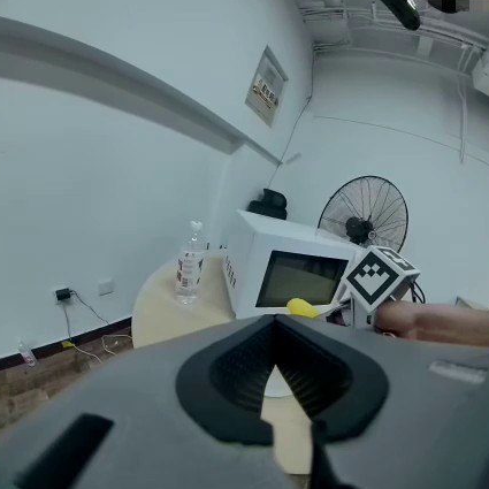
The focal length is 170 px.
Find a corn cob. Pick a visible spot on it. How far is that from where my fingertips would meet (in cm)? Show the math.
Where the fingertips would meet: pixel (281, 311), depth ~ 11.0 cm
Corn cob: pixel (300, 310), depth ~ 30.5 cm
Forward = object depth - fingertip depth = 30.5 - 11.0 = 19.5 cm
Right of the fingertips ~ 5.0 cm
Down from the fingertips ~ 9.3 cm
Distance = sqrt(forward**2 + right**2 + down**2) = sqrt(19.5**2 + 5.0**2 + 9.3**2) = 22.2 cm
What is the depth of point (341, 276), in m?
0.522
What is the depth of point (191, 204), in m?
1.172
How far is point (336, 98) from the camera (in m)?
1.593
